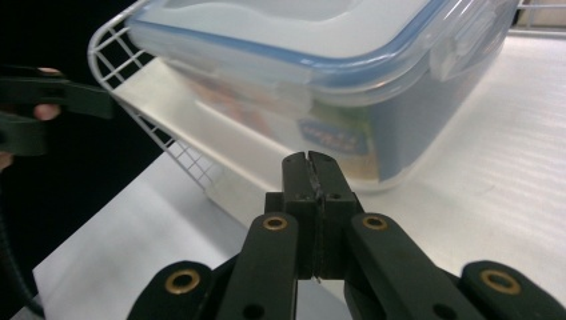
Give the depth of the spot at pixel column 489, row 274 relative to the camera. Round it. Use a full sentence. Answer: The spot at pixel column 489, row 274 has a depth from the camera of 0.06 meters.
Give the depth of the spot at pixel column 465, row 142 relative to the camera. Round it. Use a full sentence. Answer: The spot at pixel column 465, row 142 has a depth from the camera of 0.13 meters.
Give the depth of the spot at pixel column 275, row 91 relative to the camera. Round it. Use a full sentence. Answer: The spot at pixel column 275, row 91 has a depth from the camera of 0.11 meters.
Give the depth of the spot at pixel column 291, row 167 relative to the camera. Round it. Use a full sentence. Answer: The spot at pixel column 291, row 167 has a depth from the camera of 0.10 meters.
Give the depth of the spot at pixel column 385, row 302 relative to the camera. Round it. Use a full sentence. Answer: The spot at pixel column 385, row 302 has a depth from the camera of 0.05 meters.
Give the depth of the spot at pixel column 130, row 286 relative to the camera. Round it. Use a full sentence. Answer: The spot at pixel column 130, row 286 has a depth from the camera of 0.39 meters.
